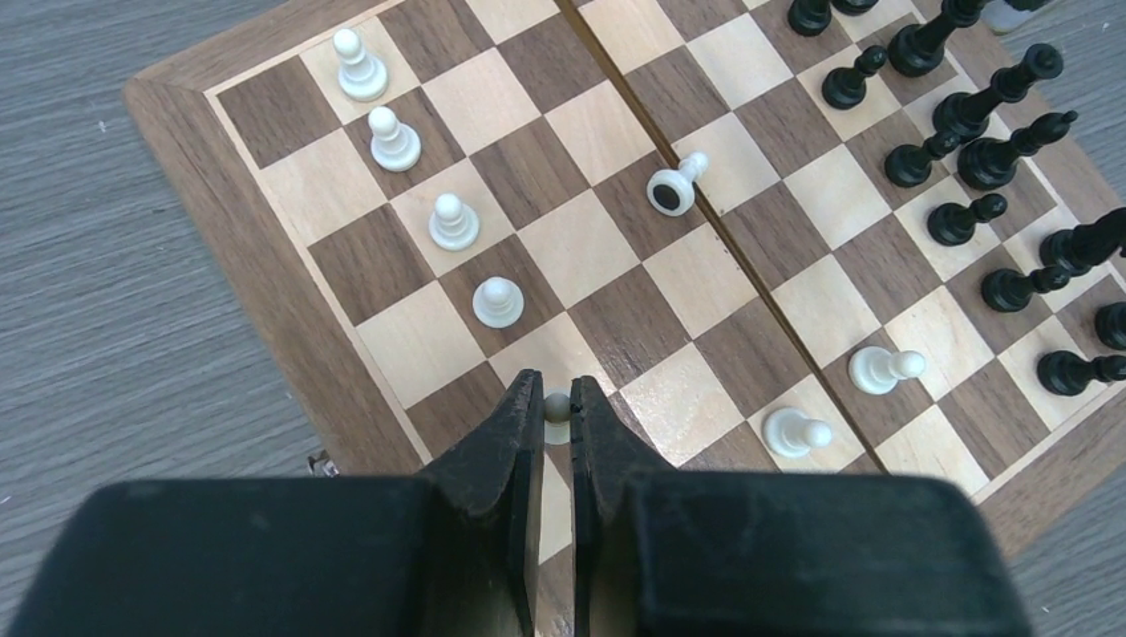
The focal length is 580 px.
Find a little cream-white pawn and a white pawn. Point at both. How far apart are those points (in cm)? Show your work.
Little cream-white pawn: at (396, 146), depth ~ 18.1 cm
White pawn: at (881, 368), depth ~ 18.2 cm
Gap across the image ~ 16.9 cm
Depth gap = 18.2 - 18.1 = 0.1 cm
Total distance = sqrt(gap across the image**2 + depth gap**2) = sqrt(16.9**2 + 0.1**2) = 16.9 cm
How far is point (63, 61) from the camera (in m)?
0.212
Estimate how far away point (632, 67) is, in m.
0.204
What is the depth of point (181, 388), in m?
0.195
